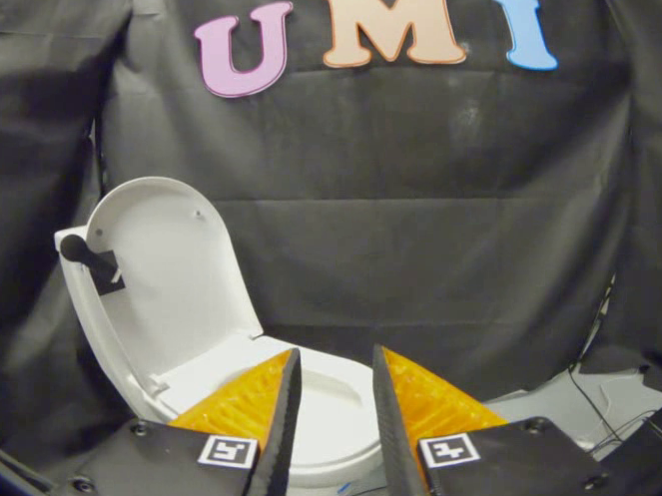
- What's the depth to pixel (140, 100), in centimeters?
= 74.6
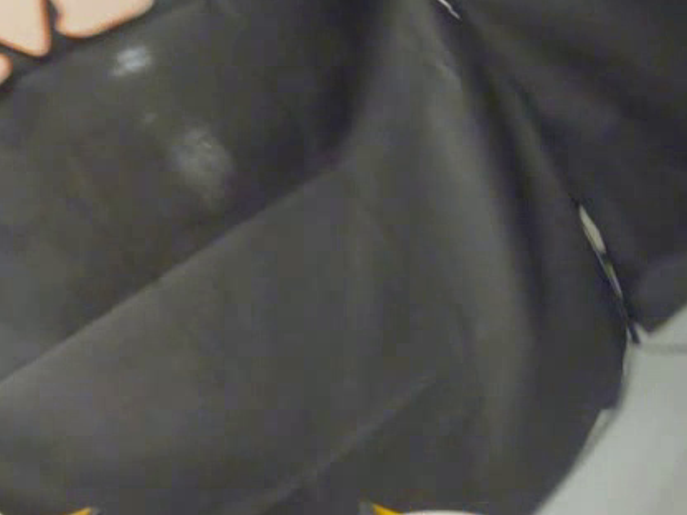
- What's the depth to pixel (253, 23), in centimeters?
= 75.9
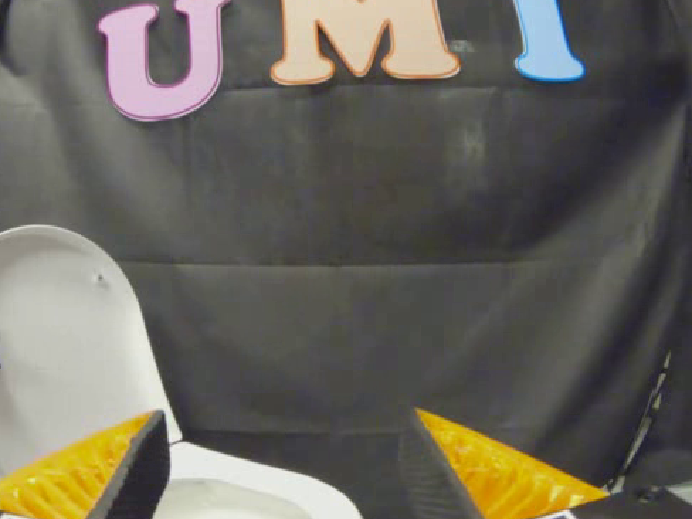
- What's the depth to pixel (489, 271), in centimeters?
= 84.1
